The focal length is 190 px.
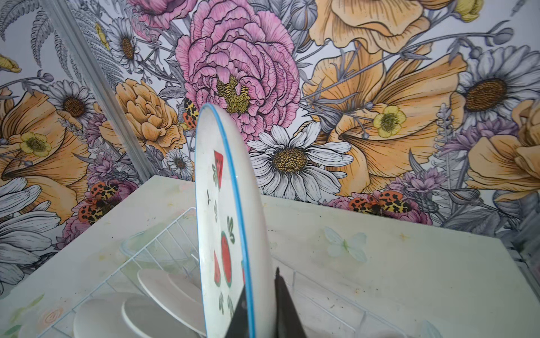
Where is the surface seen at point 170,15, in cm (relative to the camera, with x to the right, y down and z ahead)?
(-22.5, -36.7, 45.2)

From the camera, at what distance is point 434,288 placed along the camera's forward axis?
380 mm

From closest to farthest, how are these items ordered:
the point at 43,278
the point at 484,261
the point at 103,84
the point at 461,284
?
the point at 461,284 < the point at 484,261 < the point at 43,278 < the point at 103,84

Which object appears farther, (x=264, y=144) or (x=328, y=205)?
(x=328, y=205)

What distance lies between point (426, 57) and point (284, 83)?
263mm

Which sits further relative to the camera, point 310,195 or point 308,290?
point 310,195

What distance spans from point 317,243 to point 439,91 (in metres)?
0.39

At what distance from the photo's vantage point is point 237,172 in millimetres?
71

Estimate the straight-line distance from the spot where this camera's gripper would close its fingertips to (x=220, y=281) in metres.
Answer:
0.12

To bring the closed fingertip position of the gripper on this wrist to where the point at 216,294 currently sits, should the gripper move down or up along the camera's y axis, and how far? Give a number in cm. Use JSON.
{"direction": "down", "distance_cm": 6.6}

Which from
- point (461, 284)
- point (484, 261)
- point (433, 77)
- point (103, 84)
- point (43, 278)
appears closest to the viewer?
point (433, 77)

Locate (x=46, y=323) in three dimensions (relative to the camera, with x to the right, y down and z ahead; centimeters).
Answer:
(-47.4, 29.1, 40.6)

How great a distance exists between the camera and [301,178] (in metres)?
0.58

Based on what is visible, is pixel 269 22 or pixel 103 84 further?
pixel 103 84

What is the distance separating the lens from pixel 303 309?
37.5 centimetres

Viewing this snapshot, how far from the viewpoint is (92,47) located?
58.1 centimetres

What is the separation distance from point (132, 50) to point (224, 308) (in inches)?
26.56

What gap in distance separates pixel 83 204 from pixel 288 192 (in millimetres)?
699

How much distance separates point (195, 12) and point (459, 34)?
50.8 cm

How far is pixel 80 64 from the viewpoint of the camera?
1.925 ft

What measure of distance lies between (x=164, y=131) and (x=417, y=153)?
75.7 centimetres

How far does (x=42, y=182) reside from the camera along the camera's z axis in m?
0.55

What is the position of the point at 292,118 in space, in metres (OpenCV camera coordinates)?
(0.071, -0.144, 0.484)

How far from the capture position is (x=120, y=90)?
642mm

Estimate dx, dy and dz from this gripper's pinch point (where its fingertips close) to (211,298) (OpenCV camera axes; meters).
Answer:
(-0.056, 0.071, 0.111)

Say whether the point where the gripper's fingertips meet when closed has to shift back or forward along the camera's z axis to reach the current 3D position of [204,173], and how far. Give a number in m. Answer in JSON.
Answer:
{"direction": "forward", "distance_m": 0.121}

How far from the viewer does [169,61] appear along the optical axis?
519 mm
